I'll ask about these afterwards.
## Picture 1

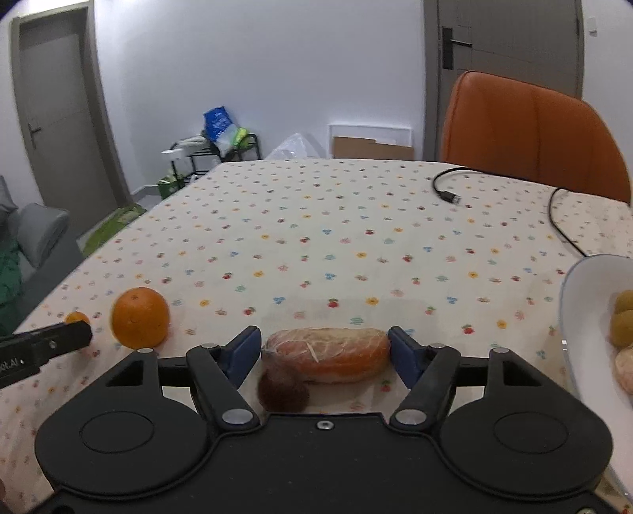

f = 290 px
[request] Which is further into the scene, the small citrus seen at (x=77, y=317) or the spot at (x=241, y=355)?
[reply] small citrus seen at (x=77, y=317)
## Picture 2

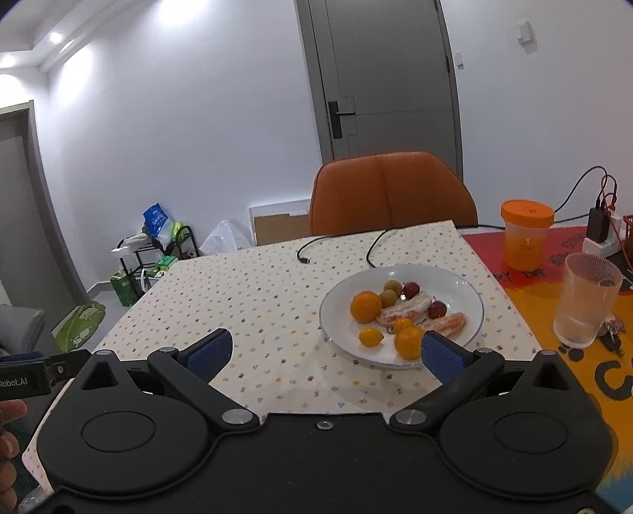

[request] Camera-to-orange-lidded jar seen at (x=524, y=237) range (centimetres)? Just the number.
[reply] 41.2
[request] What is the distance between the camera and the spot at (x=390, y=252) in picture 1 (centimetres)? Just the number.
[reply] 23.5
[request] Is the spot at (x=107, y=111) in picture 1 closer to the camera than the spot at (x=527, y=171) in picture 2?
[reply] No
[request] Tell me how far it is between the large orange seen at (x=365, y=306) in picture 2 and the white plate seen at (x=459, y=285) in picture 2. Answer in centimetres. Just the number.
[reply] 13.6
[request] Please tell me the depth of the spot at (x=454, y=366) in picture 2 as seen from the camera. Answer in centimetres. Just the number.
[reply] 9.6
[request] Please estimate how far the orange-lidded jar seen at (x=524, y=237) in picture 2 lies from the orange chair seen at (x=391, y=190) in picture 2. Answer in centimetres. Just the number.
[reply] 44.6
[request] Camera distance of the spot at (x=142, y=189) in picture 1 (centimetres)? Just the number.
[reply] 229.4
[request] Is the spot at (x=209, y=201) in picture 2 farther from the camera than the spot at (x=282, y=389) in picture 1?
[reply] Yes
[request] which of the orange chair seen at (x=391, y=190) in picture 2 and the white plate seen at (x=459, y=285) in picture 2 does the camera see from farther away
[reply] orange chair
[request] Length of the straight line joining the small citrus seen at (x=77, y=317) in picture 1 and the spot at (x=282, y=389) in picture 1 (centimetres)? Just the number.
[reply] 15.4
